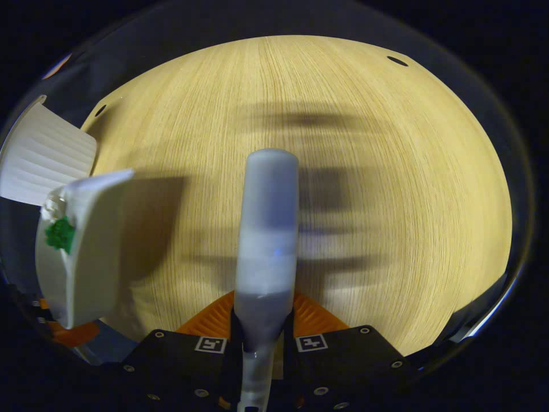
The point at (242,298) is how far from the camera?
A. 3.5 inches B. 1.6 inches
A
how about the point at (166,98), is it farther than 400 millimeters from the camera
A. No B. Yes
A
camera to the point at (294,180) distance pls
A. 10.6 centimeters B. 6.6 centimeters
A
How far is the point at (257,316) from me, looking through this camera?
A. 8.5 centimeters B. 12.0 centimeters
A
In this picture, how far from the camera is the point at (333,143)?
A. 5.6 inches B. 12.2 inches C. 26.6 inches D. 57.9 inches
A
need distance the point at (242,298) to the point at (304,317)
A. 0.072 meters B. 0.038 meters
B
